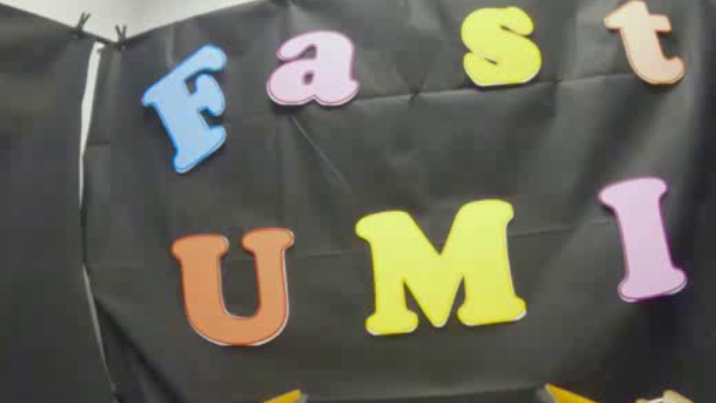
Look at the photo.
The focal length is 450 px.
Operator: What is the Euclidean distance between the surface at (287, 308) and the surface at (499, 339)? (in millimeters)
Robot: 472
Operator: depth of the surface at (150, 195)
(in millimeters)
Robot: 992
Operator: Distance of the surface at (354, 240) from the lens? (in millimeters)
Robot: 970
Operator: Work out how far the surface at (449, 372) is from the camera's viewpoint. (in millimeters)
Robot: 865
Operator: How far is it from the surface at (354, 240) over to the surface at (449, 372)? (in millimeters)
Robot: 388
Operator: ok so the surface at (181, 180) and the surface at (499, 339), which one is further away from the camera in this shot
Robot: surface at (181, 180)
